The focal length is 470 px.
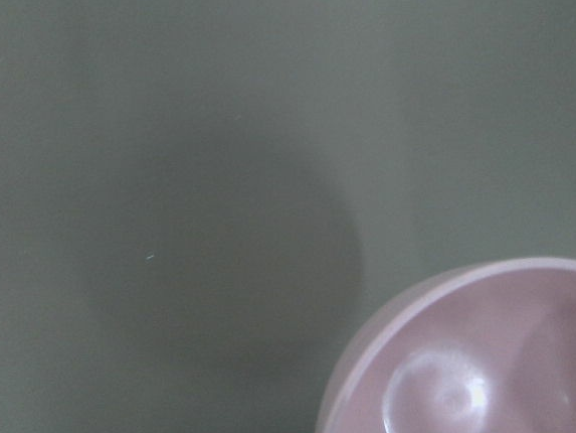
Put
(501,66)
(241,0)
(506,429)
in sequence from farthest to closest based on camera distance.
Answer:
1. (501,66)
2. (241,0)
3. (506,429)

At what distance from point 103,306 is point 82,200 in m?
0.054

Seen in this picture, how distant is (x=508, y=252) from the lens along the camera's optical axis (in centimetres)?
27.1

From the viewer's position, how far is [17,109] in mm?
221

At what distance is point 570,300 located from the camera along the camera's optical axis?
19.7cm

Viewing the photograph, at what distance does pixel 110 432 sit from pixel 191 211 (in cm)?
12.2

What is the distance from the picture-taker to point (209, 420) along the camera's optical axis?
0.249 meters

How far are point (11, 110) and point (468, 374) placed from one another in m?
0.245

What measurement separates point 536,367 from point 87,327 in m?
0.212

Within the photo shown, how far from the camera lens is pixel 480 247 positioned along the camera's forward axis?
26.7 cm

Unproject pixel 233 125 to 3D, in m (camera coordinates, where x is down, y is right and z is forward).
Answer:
(-0.047, -0.028, 0.239)

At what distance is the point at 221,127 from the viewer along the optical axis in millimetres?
238

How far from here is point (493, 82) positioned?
26.0 cm

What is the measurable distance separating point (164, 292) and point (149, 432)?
7.5 cm

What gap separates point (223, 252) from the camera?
243 mm

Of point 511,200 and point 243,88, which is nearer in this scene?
point 243,88

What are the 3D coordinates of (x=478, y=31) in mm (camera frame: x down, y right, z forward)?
(-101, 105, 256)

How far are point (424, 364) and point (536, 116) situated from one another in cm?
15.7

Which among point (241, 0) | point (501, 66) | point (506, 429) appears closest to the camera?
point (506, 429)

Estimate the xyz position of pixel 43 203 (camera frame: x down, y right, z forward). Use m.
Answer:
(-0.006, -0.119, 0.227)

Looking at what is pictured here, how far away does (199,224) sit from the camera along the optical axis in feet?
0.787

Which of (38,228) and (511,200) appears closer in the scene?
(38,228)

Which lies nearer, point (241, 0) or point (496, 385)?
point (496, 385)
